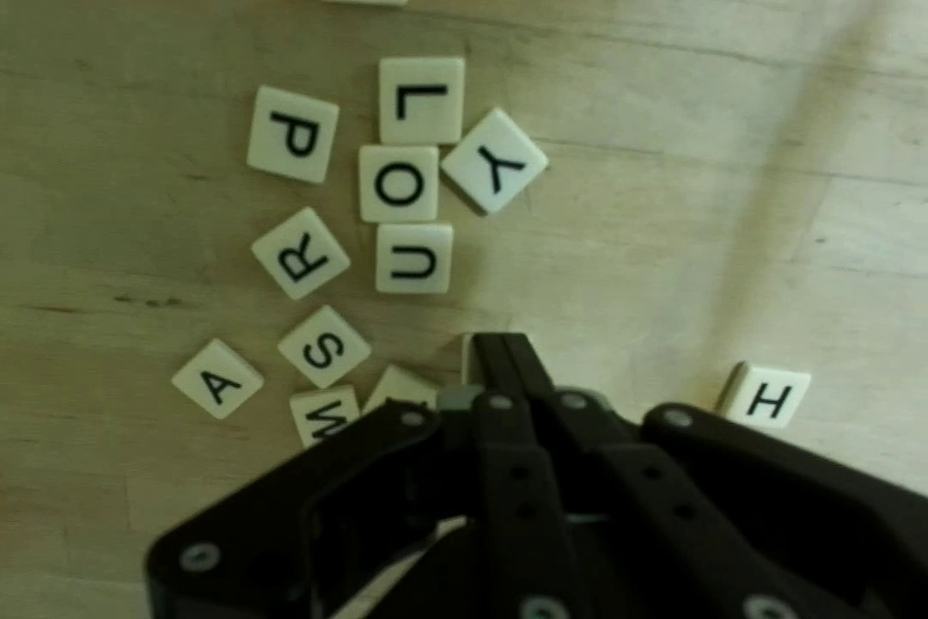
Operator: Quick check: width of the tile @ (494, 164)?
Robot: 1.9 cm.
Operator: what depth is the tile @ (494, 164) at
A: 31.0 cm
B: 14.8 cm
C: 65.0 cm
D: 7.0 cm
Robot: B
